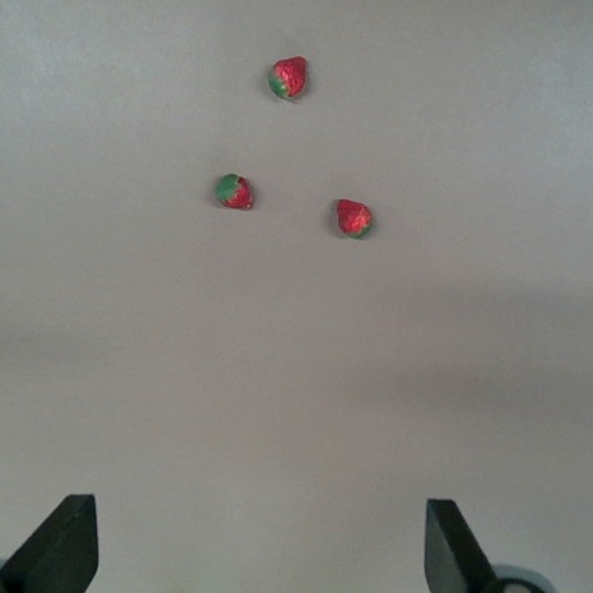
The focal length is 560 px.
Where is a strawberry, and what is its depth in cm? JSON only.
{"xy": [288, 74], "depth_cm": 48.3}
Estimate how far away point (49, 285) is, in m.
0.56
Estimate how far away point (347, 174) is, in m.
0.53
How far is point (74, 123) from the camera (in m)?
0.52
